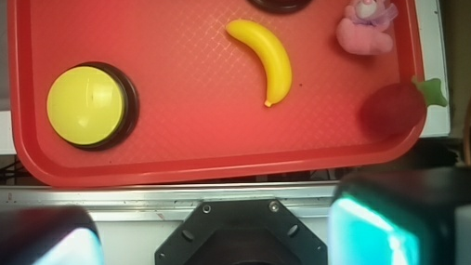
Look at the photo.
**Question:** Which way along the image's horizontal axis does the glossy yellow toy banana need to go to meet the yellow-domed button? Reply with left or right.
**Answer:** left

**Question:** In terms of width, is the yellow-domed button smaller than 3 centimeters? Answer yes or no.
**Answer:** no

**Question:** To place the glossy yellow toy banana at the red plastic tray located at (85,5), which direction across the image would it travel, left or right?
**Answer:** left

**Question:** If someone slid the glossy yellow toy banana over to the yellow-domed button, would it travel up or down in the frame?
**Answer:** down

